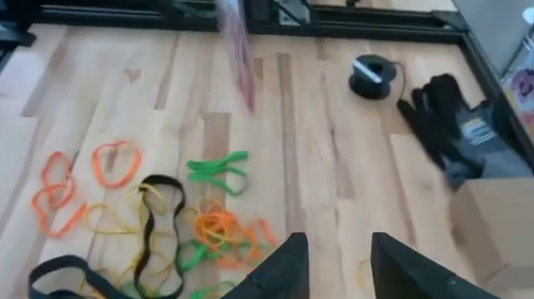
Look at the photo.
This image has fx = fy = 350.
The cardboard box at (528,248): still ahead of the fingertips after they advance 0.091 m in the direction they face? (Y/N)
Y.
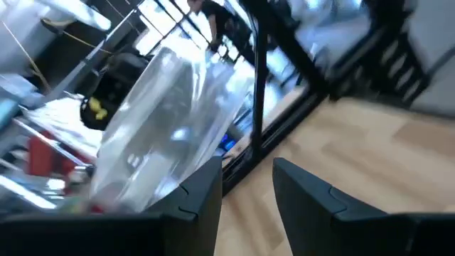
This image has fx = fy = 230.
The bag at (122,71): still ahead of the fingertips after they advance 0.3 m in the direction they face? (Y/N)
N.
